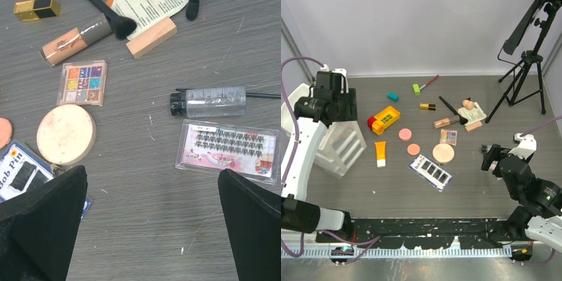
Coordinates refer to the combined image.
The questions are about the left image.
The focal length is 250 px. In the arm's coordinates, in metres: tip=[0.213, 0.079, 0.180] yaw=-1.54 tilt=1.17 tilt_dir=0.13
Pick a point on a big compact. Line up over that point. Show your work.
Big compact: pixel (66, 133)
Going straight down, the gripper lands at: (187, 197)
Error right in the image ~ -0.165 m
Error up in the image ~ 0.090 m
Image right, in the arm's axes = (cos(yaw), sin(yaw)) = (cos(-1.54), sin(-1.54)) = (0.031, -1.000)
Image up, in the arm's axes = (-sin(yaw), cos(yaw)) = (1.000, 0.031)
Move = error right * image right + error up * image up = -0.165 * (0.031, -1.000) + 0.090 * (1.000, 0.031) = (0.085, 0.168) m
New position = tip + move = (0.213, 0.079) + (0.085, 0.168) = (0.298, 0.247) m
Distance to move = sqrt(0.085**2 + 0.168**2) = 0.188 m
Lined up already (within 0.02 m)? 0.188 >= 0.02, so no
